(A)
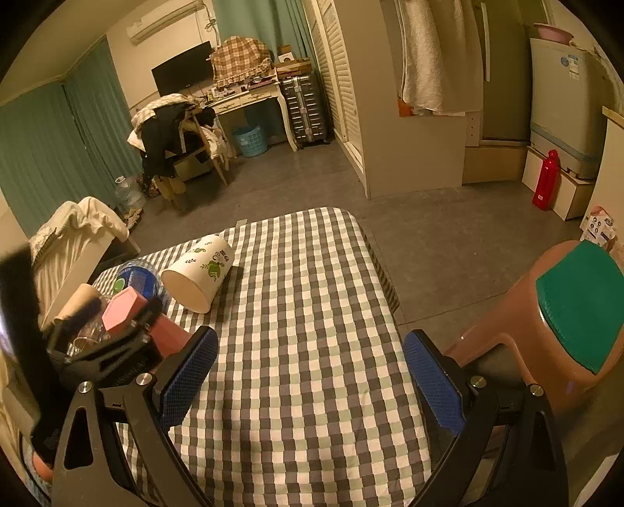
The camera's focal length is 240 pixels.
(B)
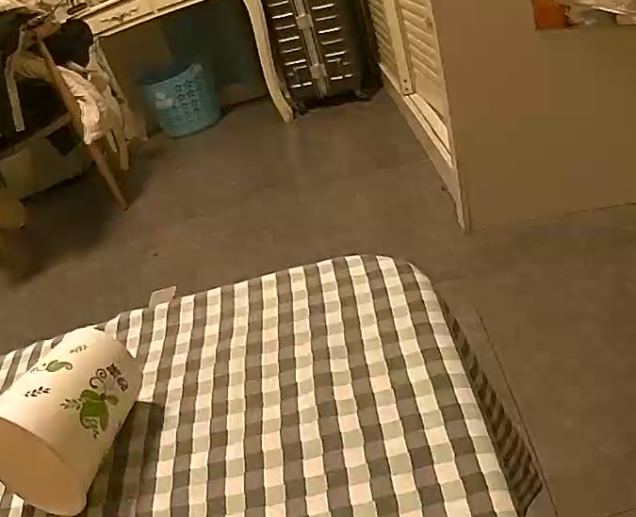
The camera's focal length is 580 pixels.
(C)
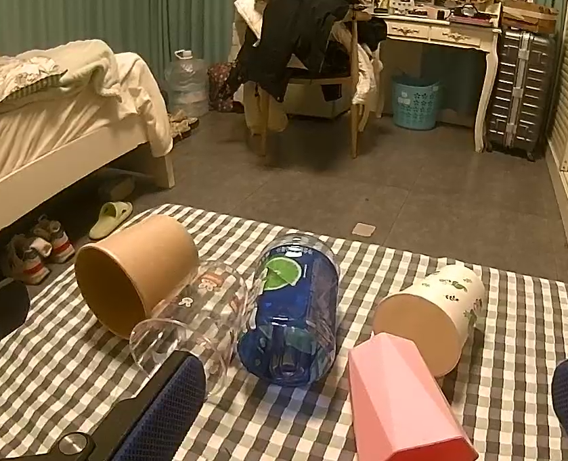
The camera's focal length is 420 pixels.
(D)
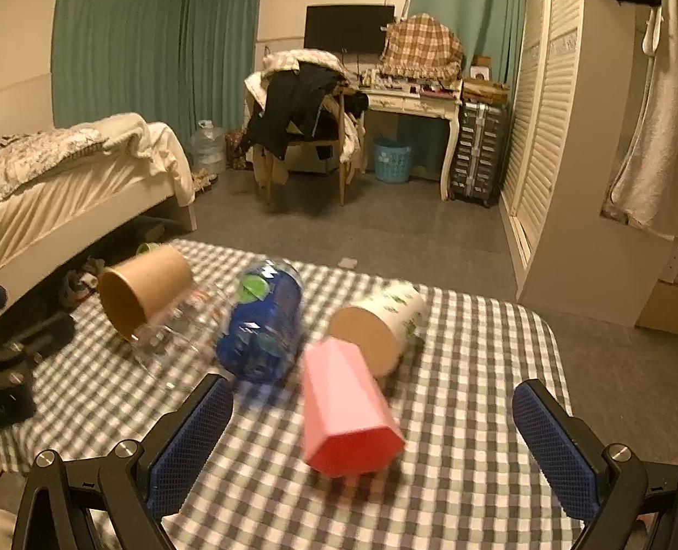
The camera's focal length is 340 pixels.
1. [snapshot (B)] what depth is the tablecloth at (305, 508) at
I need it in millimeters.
Around 231 millimetres
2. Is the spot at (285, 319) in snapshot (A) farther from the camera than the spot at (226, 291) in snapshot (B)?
No
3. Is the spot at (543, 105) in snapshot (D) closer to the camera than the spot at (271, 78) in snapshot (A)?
Yes
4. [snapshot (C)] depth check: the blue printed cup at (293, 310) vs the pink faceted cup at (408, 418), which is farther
The blue printed cup
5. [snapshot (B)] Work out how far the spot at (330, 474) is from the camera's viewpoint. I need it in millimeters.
Around 243 millimetres
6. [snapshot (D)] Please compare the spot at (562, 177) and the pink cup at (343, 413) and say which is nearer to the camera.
The pink cup at (343, 413)
